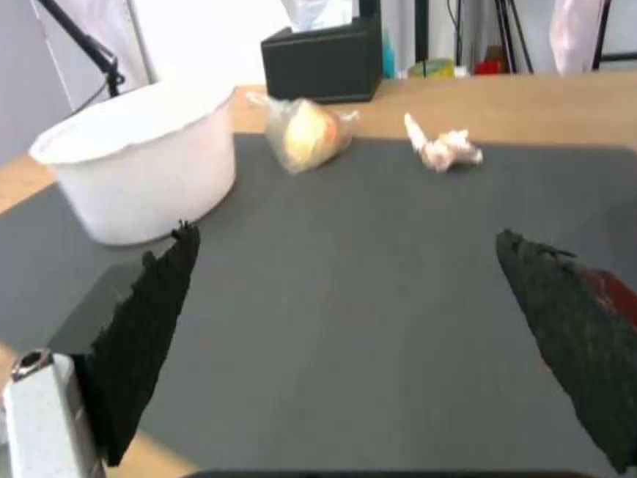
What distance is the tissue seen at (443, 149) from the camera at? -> 0.405 meters.
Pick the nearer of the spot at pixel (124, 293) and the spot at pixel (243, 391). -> The spot at pixel (124, 293).
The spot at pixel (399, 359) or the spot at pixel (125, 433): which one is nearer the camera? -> The spot at pixel (125, 433).
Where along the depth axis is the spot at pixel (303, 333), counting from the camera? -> 0.278 meters.
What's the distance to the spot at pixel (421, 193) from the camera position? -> 0.392 meters.
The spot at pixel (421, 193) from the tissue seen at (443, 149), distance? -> 0.051 meters.
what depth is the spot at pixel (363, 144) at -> 0.497 meters.
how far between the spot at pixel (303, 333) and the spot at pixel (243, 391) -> 0.056 meters.
